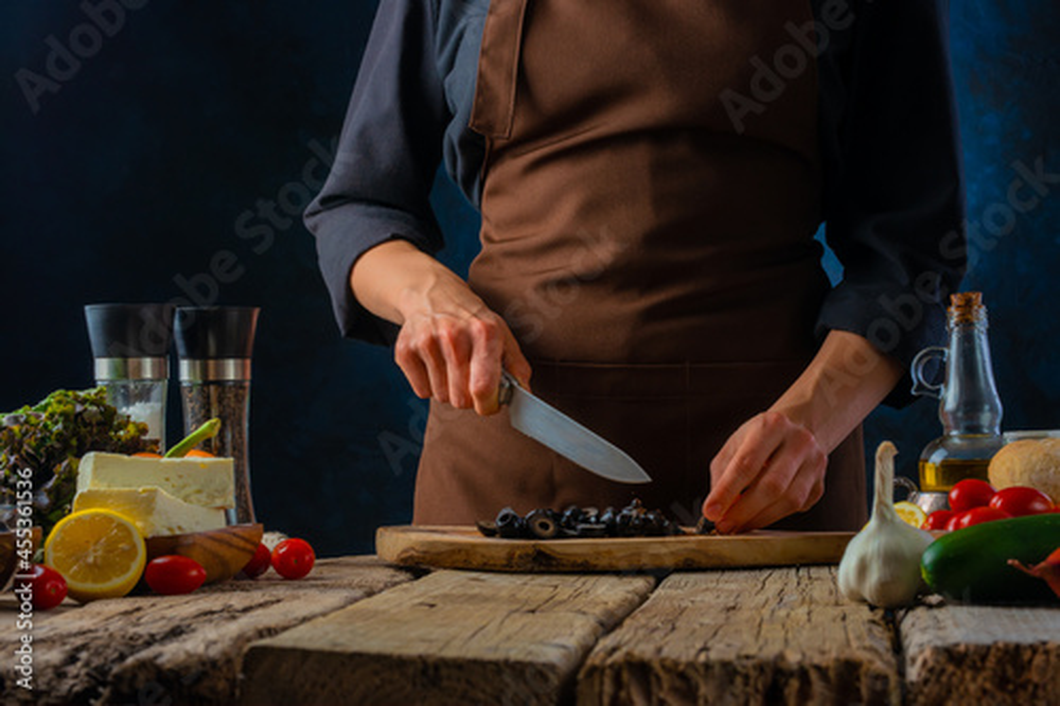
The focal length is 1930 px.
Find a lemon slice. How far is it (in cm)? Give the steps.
Pixel: (96, 554)
Edge pixels: (49, 537), (143, 571)
Size in pixels = √((143 - 49)² + (571 - 537)²) = 100 px
Real size ≈ 7.1 cm
Depth = focal length × real size / size in pixels = 1930 × 7.1 / 100 = 137.0 cm
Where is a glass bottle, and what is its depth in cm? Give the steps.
Pixel: (961, 399)
Edge pixels: (948, 490), (967, 293)
Size in pixels = √((967 - 948)² + (490 - 293)²) = 198 px
Real size ≈ 18.5 cm
Depth = focal length × real size / size in pixels = 1930 × 18.5 / 198 = 180.3 cm
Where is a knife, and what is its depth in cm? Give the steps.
Pixel: (567, 435)
Edge pixels: (501, 393), (649, 482)
Size in pixels = √((649 - 501)² + (482 - 393)²) = 173 px
Real size ≈ 14.2 cm
Depth = focal length × real size / size in pixels = 1930 × 14.2 / 173 = 158.4 cm
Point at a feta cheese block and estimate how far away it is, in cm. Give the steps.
Pixel: (162, 475)
Edge pixels: (79, 469), (234, 486)
Size in pixels = √((234 - 79)² + (486 - 469)²) = 156 px
Real size ≈ 12.1 cm
Depth = focal length × real size / size in pixels = 1930 × 12.1 / 156 = 149.7 cm
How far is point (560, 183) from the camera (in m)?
1.77
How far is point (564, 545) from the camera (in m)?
1.48
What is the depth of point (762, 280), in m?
1.75
